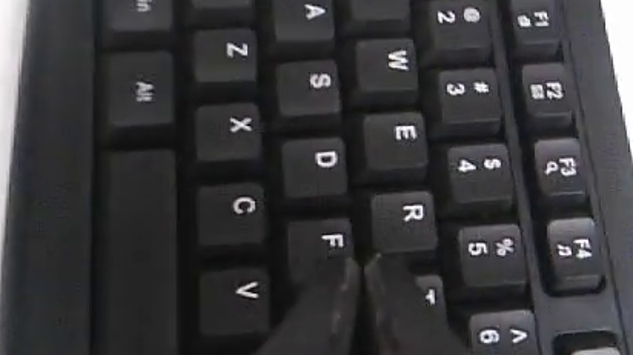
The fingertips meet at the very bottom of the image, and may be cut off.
How far must you still advance to be level with the keyboard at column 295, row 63? Answer in centimetres.
7.1 cm.
L/R offset to the keyboard from the tips? Answer in centimetres.
Left 1.4 cm.
Work out whether, in its camera frame, the gripper shifts up or down to point straight at the keyboard.
Up.
